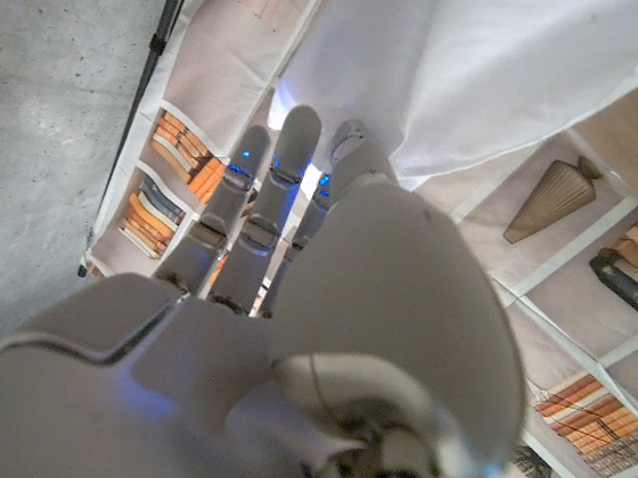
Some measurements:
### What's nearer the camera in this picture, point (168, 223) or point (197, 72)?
In this photo, of point (168, 223) and point (197, 72), the one closer to the camera is point (197, 72).

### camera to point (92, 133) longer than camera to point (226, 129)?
Yep

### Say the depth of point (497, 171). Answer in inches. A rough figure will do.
The depth of point (497, 171) is 19 inches.

